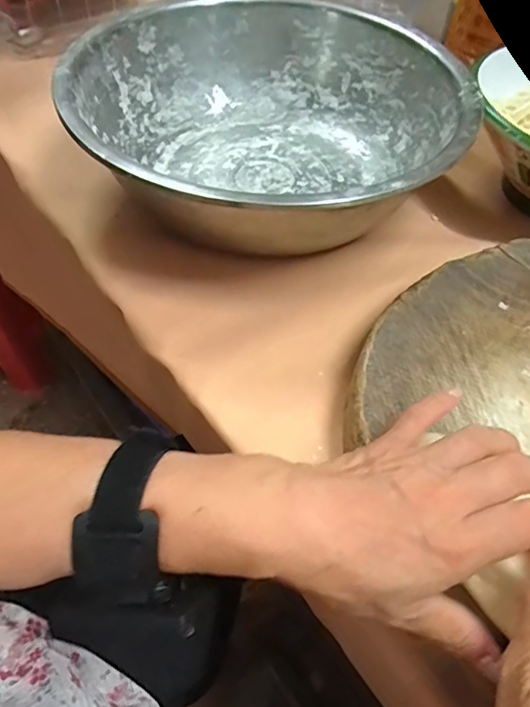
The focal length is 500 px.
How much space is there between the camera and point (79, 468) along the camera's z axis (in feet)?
0.73

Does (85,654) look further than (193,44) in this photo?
No

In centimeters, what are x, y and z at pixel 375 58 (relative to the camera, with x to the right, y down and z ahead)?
(11.4, -30.6, 52.0)

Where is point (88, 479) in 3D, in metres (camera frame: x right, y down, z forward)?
(-0.077, 0.055, 0.220)

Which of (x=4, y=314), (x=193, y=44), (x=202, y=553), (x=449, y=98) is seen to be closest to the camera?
(x=202, y=553)

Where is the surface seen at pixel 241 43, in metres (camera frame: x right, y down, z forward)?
(-0.026, -0.339, 0.550)

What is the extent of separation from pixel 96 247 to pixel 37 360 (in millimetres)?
770

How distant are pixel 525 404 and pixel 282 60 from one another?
0.45 m

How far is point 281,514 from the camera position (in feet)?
0.71

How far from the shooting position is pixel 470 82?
16.91 inches

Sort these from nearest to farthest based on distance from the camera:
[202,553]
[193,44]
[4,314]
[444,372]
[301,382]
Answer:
[202,553] < [444,372] < [301,382] < [193,44] < [4,314]

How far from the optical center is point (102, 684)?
1.193 feet

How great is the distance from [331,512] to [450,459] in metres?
0.07

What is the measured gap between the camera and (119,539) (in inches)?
8.25

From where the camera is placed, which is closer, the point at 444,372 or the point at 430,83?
the point at 444,372

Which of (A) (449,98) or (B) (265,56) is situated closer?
(A) (449,98)

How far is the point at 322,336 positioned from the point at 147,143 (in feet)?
0.95

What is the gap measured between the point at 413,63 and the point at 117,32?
28.3cm

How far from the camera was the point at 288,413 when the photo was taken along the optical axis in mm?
357

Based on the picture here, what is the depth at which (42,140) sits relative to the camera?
0.54 metres

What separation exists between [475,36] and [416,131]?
166 millimetres

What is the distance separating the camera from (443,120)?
1.461 ft

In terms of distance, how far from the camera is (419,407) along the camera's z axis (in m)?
0.27
